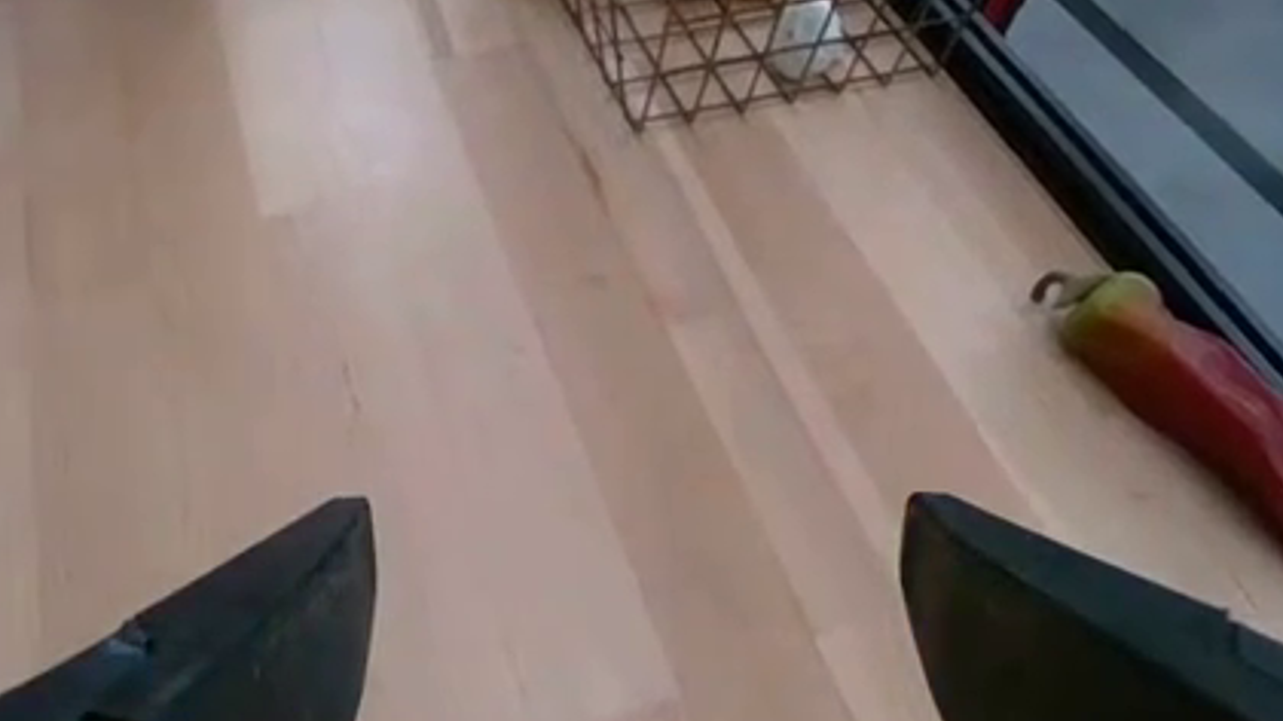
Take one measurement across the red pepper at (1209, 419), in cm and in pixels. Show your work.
Actual size ≈ 3.4 cm
Edge pixels: (1183, 448), (1254, 373)
Size in the image = sqrt((1254 - 1183)^2 + (448 - 373)^2) = 103 px
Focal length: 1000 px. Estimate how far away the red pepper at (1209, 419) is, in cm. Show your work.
Depth = focal length * actual size / size in the image = 1000 * 3.4 / 103 = 33.0 cm
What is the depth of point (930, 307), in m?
0.40
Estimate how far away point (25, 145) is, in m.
0.44
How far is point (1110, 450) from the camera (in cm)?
35.8
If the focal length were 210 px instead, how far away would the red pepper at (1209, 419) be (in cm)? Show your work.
Depth = focal length * actual size / size in the image = 210 * 3.4 / 103 = 6.9 cm
